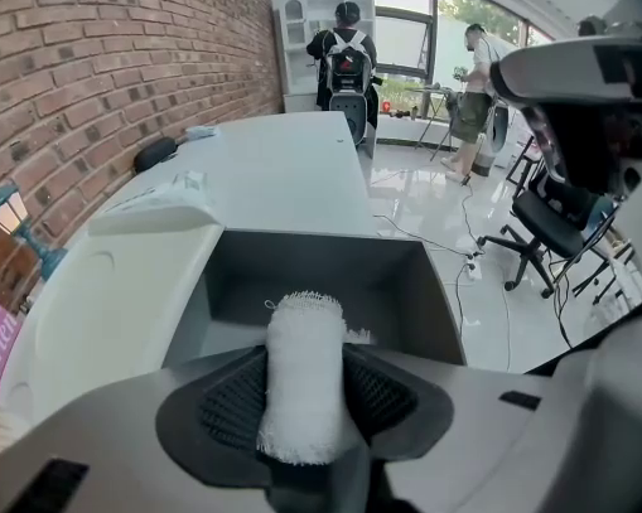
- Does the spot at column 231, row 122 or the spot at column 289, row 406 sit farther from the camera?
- The spot at column 231, row 122.
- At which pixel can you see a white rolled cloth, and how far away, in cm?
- column 305, row 369, 8 centimeters
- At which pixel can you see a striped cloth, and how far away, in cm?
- I don't see the striped cloth anywhere in the frame.
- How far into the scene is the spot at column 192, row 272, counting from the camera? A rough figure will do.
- 7 centimeters.
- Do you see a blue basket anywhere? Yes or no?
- No.
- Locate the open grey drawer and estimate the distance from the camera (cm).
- column 315, row 275, 13 centimeters
